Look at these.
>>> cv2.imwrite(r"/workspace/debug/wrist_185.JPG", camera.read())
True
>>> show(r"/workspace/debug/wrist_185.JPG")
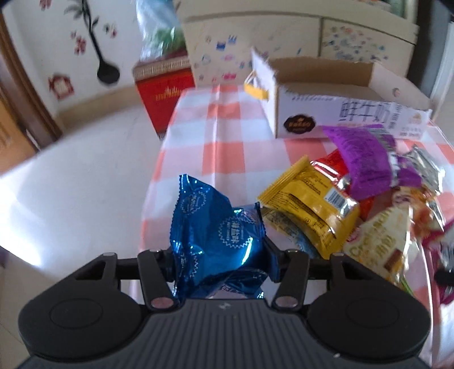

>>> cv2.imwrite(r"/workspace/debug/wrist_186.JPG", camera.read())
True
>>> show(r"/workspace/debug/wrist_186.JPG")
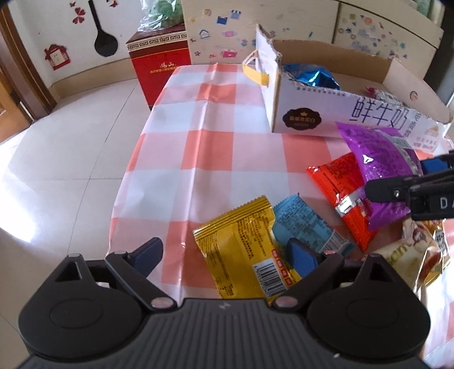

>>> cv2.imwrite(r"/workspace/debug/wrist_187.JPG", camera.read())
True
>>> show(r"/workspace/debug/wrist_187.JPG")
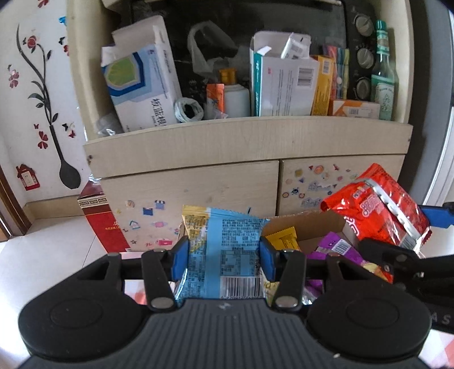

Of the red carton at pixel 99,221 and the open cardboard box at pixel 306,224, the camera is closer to the open cardboard box.
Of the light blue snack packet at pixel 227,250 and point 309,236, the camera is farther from point 309,236.
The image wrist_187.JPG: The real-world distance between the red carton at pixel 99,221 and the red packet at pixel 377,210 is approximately 63.3 cm.
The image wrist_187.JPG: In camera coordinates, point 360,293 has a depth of 5.6 cm.
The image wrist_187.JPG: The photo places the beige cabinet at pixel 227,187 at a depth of 29.8 cm.
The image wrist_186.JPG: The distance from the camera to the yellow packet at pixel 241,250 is 13.8 cm.
